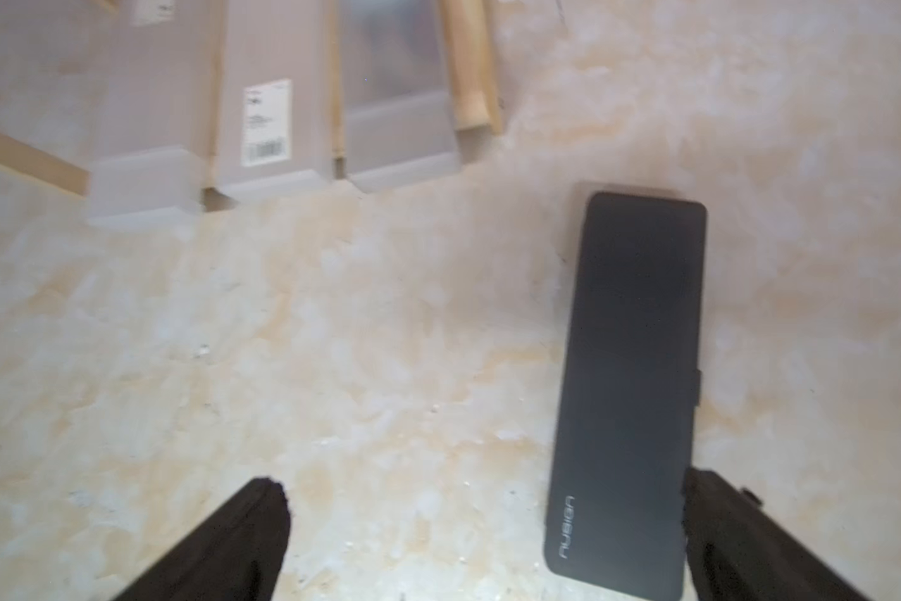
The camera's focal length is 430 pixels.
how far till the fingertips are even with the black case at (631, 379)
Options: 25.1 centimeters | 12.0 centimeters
12.0 centimeters
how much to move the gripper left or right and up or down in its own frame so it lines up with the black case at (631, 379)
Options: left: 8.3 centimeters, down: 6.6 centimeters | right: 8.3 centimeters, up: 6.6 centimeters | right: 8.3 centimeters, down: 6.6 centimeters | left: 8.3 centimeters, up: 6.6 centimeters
right: 8.3 centimeters, down: 6.6 centimeters
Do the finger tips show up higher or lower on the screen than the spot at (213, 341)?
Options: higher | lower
lower
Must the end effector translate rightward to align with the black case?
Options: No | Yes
Yes
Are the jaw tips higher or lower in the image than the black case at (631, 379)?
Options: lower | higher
lower
